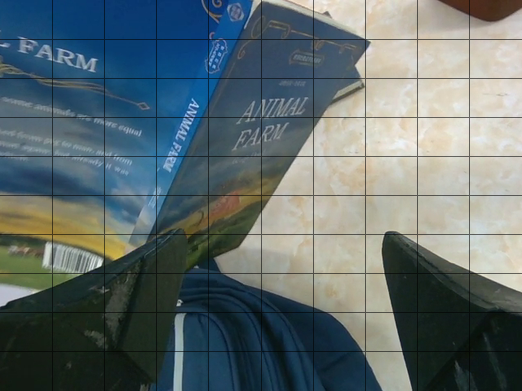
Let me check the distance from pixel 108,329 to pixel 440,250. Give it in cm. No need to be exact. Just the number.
30
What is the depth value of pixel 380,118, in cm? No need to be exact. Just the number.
40
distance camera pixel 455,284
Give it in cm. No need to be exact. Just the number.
9
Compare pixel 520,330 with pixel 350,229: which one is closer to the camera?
pixel 520,330
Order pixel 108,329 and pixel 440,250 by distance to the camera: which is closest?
pixel 108,329
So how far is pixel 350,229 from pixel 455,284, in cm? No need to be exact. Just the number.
28
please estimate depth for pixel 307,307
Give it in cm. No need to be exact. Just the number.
31
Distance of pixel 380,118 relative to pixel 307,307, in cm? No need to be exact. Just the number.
23
